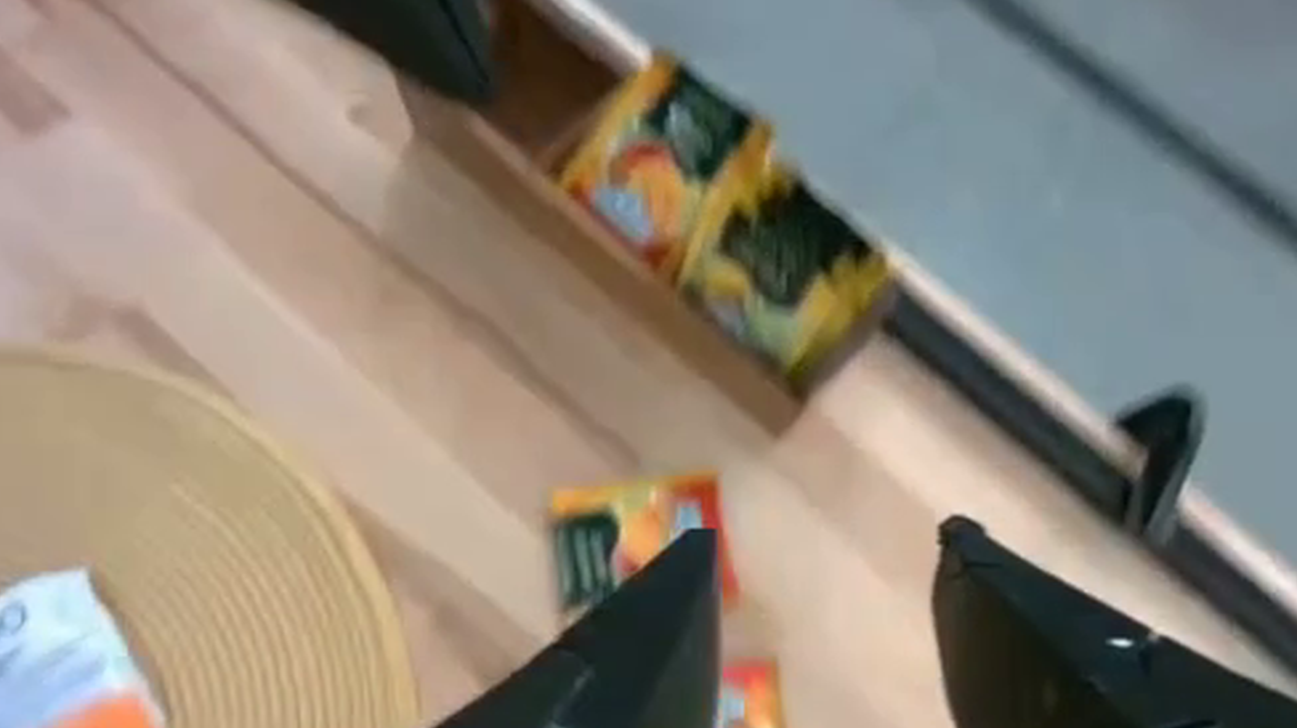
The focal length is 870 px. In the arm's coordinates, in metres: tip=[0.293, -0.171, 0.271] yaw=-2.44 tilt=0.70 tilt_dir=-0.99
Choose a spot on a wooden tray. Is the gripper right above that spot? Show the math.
Wooden tray: at (508, 139)
Spot straight below the gripper: (723, 679)
Offset right in the picture ≈ -0.111 m
Offset up in the picture ≈ 0.252 m
Picture right, in the arm's axes = (cos(yaw), sin(yaw)) = (cos(-2.44), sin(-2.44)) = (-0.764, -0.645)
Picture up, in the arm's axes = (-sin(yaw), cos(yaw)) = (0.645, -0.764)
Move = offset right · picture right + offset up · picture up = -0.111 · (-0.764, -0.645) + 0.252 · (0.645, -0.764) = (0.247, -0.121) m
Target = tip + move = (0.293, -0.171) + (0.247, -0.121) = (0.540, -0.292) m
Distance to move = √(0.247² + (-0.121)²) = 0.275 m
Lined up (within 0.02 m)? 0.275 ≥ 0.02, so no
